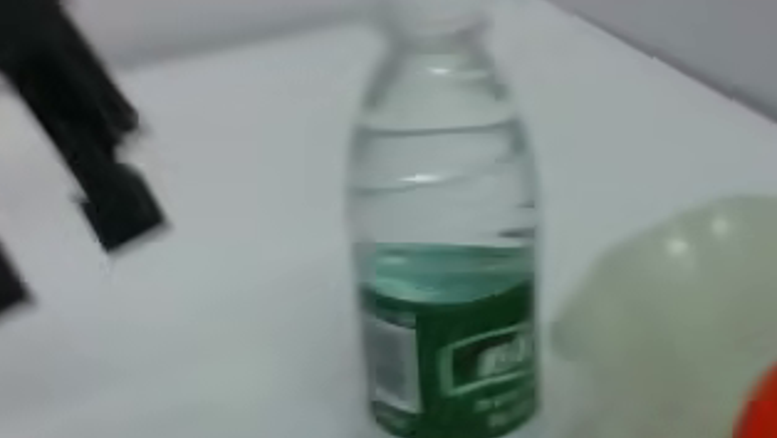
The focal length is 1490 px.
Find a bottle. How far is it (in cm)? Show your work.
Pixel: (441, 157)
Opposite edges: (352, 228), (538, 226)
Apparent size = sqrt((538 - 352)**2 + (228 - 226)**2) = 186 px
Actual size ~ 5.7 cm
Depth = focal length * actual size / apparent size = 1490 * 5.7 / 186 = 45.7 cm
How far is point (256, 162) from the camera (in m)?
0.755
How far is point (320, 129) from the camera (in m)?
0.785
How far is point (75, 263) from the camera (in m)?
0.668
